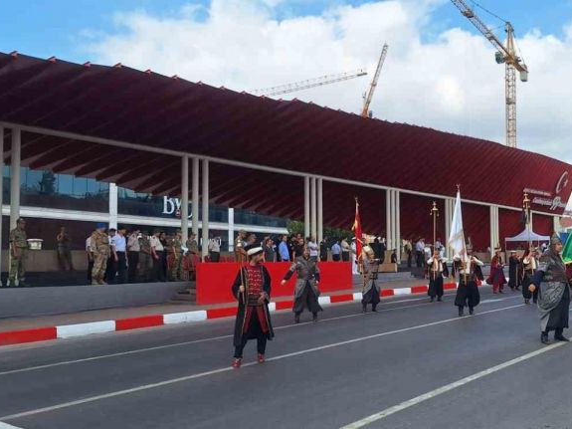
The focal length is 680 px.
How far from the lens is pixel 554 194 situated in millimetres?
45663

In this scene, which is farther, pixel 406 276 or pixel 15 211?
pixel 406 276

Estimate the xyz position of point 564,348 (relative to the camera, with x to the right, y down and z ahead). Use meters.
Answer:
(4.20, 2.02, 10.25)

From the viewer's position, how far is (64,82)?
16332 millimetres

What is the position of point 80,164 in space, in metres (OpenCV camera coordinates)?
(-7.49, -1.81, 24.48)

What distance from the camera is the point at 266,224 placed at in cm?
6985

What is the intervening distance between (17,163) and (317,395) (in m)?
14.0

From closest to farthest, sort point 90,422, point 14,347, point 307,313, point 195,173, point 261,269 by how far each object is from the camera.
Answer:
1. point 90,422
2. point 261,269
3. point 14,347
4. point 307,313
5. point 195,173

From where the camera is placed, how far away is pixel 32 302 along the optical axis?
1617 centimetres

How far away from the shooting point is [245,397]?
716 cm

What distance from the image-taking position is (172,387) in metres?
7.77

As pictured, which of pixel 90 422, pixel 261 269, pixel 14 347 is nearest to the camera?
pixel 90 422

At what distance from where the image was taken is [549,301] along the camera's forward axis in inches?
430

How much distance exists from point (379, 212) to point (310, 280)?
21.5 metres

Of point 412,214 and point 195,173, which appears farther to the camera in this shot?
point 412,214

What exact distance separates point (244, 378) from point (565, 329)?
7096 millimetres

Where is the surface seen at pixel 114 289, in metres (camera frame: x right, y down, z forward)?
(-4.66, 2.03, 18.34)

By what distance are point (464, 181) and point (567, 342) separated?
26662 millimetres

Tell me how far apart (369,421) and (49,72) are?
12.5m

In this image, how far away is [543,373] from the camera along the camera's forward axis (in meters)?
8.30

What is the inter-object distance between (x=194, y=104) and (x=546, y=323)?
1220 centimetres

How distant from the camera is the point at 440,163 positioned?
33.5m

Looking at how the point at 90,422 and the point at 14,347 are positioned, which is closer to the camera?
the point at 90,422
